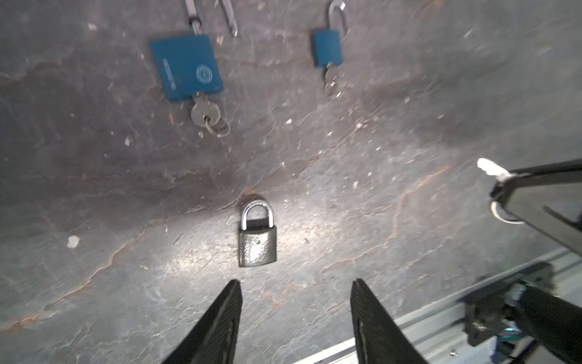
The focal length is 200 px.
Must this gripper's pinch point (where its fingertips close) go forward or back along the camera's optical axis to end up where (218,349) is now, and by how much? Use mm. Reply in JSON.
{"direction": "back", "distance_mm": 25}

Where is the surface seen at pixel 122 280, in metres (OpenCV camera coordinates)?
(-0.126, 0.072, 0.149)

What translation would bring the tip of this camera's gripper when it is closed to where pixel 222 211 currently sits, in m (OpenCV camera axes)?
(-0.059, -0.023, 0.073)

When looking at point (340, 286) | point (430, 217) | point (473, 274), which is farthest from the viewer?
point (473, 274)

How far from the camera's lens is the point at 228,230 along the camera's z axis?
0.170m

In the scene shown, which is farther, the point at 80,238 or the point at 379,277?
the point at 379,277

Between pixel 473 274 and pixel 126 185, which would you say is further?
pixel 473 274

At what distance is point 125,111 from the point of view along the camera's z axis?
0.140 meters

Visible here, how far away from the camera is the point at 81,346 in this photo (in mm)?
145

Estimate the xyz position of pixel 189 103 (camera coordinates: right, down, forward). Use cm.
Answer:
(-7.9, -5.1, 15.2)

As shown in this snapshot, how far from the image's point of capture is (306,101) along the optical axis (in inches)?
7.10

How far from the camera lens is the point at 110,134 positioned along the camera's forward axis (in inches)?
5.45

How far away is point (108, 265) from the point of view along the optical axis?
145 mm

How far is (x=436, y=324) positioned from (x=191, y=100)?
37.3 centimetres

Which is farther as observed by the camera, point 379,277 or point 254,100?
point 379,277

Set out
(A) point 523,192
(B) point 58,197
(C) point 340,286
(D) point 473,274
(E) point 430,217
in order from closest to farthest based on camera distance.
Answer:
1. (A) point 523,192
2. (B) point 58,197
3. (C) point 340,286
4. (E) point 430,217
5. (D) point 473,274

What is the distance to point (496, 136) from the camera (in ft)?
0.884

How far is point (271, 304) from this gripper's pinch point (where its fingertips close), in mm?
115

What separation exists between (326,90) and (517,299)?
1.273 feet

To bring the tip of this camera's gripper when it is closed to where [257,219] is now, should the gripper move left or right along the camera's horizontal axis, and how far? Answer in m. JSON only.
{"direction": "left", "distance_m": 0.032}

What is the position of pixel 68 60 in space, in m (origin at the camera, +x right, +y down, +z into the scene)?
(-0.143, -0.068, 0.128)

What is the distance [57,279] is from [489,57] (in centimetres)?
46.3

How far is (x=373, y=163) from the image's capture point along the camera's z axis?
210mm

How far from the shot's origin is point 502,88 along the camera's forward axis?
0.265m

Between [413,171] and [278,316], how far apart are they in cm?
20.1

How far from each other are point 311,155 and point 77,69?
17.1 cm

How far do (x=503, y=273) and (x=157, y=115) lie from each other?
47.7 centimetres
